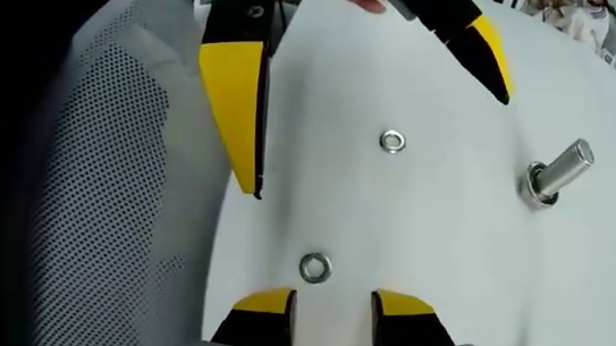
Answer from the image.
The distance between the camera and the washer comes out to 5 inches.
